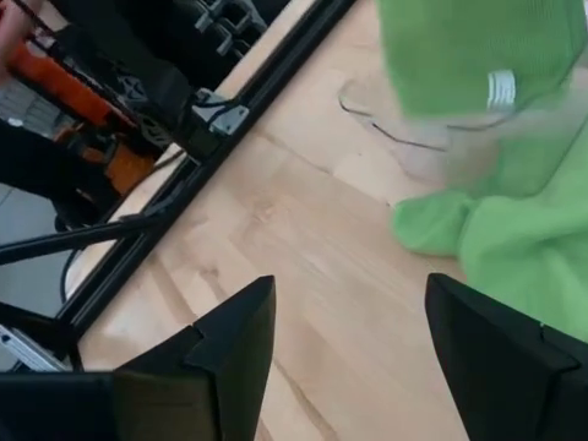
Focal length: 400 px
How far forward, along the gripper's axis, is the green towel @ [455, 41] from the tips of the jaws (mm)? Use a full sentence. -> The green towel @ [455, 41] lies ahead of the gripper tips, along the gripper axis, by 222 millimetres.
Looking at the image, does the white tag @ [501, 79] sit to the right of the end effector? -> Yes
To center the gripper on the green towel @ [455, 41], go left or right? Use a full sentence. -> The side of the gripper that the green towel @ [455, 41] is on is the right.
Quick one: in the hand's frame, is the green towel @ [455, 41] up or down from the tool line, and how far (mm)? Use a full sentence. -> The TCP, moving up or down in the tool frame to center on the green towel @ [455, 41], needs to go 80 millimetres up.
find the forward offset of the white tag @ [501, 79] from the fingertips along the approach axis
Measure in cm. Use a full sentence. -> The approach-axis offset between the TCP and the white tag @ [501, 79] is 20.5 centimetres.
